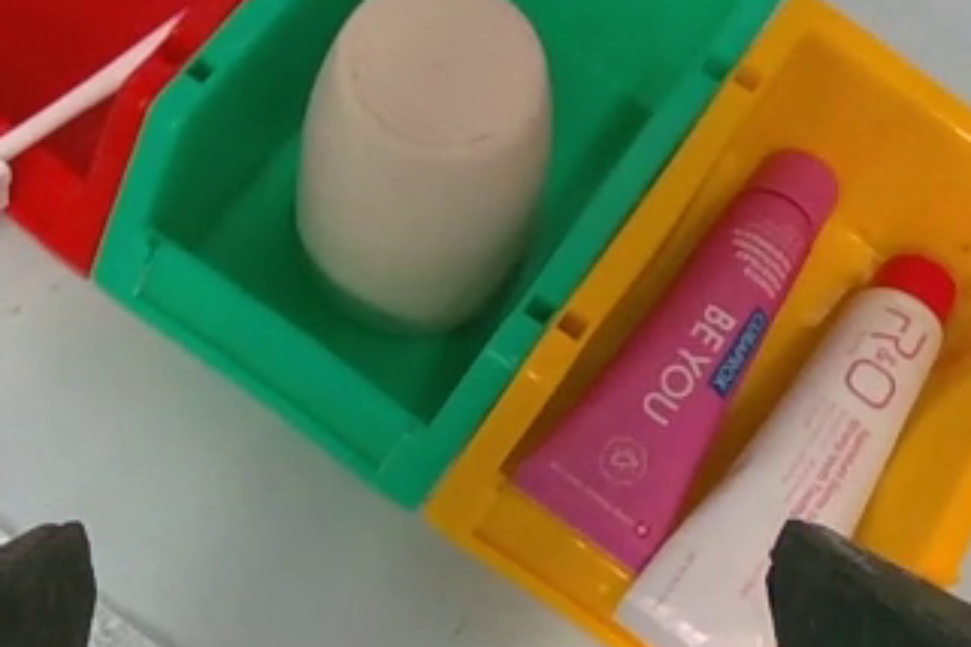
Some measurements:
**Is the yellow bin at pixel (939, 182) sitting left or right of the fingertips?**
right

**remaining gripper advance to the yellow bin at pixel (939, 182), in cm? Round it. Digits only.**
19

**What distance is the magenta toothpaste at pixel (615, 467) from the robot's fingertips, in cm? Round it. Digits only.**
19

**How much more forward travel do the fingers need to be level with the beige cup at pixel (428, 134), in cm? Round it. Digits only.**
15

